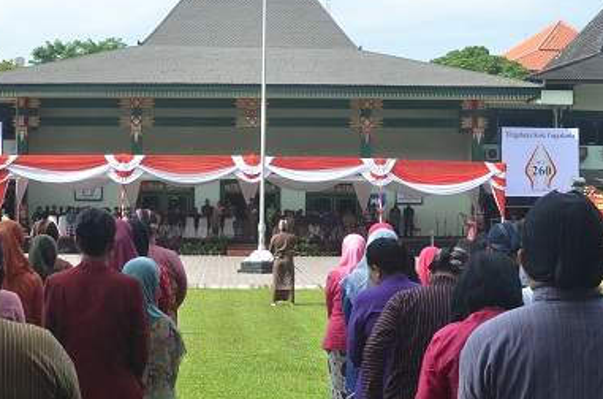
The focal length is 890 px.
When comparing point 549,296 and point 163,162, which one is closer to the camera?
point 549,296

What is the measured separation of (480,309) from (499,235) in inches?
73.0

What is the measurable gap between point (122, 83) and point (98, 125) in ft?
9.48

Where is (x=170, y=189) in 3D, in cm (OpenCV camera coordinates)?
(-417, -33, 2822)

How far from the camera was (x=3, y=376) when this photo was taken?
260 cm

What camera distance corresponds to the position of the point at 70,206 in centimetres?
2774

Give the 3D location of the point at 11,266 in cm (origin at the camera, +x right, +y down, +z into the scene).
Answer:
(-155, 36, 471)

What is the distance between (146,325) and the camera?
377 cm

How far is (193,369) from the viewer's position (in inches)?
372

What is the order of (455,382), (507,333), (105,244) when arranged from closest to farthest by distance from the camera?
(507,333) < (455,382) < (105,244)

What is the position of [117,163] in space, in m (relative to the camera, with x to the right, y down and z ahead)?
(-4.36, -0.85, 21.06)

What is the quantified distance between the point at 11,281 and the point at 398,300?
215cm

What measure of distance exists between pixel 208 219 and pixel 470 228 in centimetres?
821

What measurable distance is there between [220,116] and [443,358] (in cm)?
2505

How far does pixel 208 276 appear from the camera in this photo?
19.4 metres

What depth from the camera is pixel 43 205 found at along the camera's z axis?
91.7 ft

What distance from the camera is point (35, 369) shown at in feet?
8.66

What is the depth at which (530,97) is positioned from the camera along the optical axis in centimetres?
2656

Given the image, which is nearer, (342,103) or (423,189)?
(423,189)

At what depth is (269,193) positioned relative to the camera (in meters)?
28.5

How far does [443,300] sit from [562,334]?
1507 millimetres

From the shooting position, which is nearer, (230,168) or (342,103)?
(230,168)

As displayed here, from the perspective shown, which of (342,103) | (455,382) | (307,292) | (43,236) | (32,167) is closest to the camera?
(455,382)
